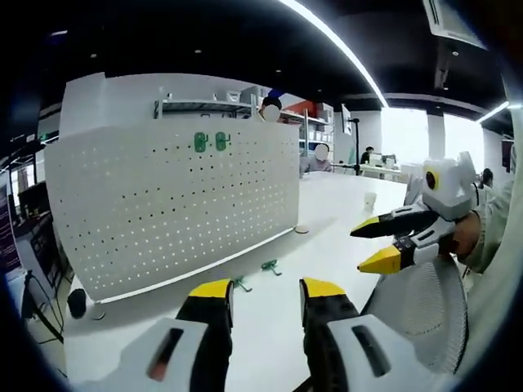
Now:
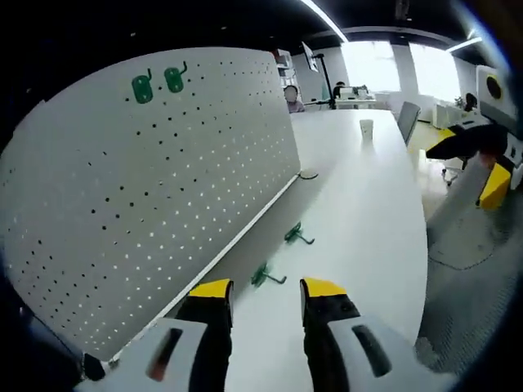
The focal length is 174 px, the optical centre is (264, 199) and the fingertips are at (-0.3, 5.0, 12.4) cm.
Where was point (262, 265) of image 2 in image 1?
[239, 277]
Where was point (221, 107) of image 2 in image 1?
[247, 166]
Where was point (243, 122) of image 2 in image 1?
[259, 180]
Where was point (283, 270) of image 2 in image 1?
[251, 285]
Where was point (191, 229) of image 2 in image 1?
[193, 242]
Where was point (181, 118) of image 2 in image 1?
[219, 168]
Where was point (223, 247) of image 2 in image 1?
[212, 262]
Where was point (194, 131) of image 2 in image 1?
[225, 179]
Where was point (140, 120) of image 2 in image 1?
[194, 162]
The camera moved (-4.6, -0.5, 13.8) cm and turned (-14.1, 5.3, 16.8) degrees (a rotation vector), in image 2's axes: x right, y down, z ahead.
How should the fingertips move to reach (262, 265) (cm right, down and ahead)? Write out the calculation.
Match in image 1: (239, 277)
Lens distortion: too large to triangulate
Depth: about 26.1 cm
Right of the camera: about -0.3 cm
Down from the camera: about 10.5 cm
Offset = (right, down, depth) - fingertips = (-0.3, 10.5, 26.1) - (-0.3, 5.0, 12.4) = (0.0, 5.5, 13.7) cm
Between the fingers? no
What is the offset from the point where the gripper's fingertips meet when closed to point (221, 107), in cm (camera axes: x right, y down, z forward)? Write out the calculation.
Match in image 1: (247, 166)
Lens distortion: too large to triangulate
Depth: about 25.9 cm
Right of the camera: about -7.4 cm
Down from the camera: about -15.7 cm
Offset = (right, down, depth) - fingertips = (-7.4, -15.7, 25.9) - (-0.3, 5.0, 12.4) = (-7.1, -20.7, 13.5) cm
Between the fingers? no
